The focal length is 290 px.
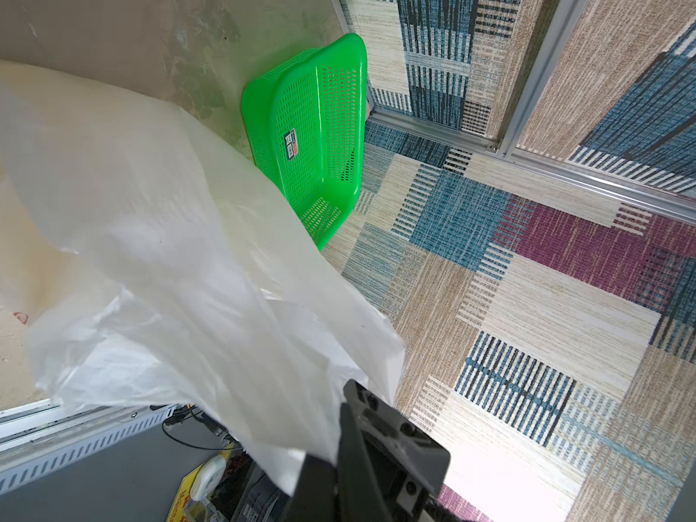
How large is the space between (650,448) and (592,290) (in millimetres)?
308

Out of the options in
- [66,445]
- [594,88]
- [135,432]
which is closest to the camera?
[66,445]

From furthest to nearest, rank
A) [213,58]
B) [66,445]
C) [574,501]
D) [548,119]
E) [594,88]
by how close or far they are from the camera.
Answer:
[574,501], [548,119], [594,88], [66,445], [213,58]

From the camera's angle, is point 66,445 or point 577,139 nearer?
point 66,445

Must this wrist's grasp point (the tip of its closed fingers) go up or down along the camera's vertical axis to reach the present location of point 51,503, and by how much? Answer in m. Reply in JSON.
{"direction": "down", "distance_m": 0.301}

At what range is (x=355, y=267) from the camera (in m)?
0.894

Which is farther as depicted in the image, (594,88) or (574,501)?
(574,501)

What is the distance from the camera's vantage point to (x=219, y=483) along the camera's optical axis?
0.939 meters

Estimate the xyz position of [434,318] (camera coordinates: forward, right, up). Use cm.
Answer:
(79.8, 23.0, -14.3)

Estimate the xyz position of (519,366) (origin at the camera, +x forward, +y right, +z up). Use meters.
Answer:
(0.718, 0.409, -0.237)

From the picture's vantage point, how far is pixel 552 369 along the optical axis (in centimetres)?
69.5

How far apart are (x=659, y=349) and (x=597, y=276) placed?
0.562 ft

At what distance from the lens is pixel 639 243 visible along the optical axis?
0.669 metres

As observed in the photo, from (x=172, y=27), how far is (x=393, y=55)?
492 millimetres

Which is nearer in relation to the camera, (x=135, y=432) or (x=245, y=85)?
(x=245, y=85)

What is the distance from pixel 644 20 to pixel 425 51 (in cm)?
34.0

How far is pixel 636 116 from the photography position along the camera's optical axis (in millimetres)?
503

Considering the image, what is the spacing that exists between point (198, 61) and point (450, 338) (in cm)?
75.4

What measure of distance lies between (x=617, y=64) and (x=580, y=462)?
72.8 centimetres

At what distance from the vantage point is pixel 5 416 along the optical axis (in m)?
0.341

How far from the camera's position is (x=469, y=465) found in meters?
0.732

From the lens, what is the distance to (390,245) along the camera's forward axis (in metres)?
0.863

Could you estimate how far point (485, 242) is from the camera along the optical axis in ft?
2.544

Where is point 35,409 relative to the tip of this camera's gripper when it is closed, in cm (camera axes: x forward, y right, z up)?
(27.2, -40.0, -13.1)

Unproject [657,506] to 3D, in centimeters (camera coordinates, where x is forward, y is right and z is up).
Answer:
(61.4, 61.9, -45.9)

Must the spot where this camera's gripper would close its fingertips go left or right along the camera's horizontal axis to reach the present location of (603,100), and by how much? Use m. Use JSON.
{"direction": "right", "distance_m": 0.440}

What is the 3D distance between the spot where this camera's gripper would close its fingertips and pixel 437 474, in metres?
0.074
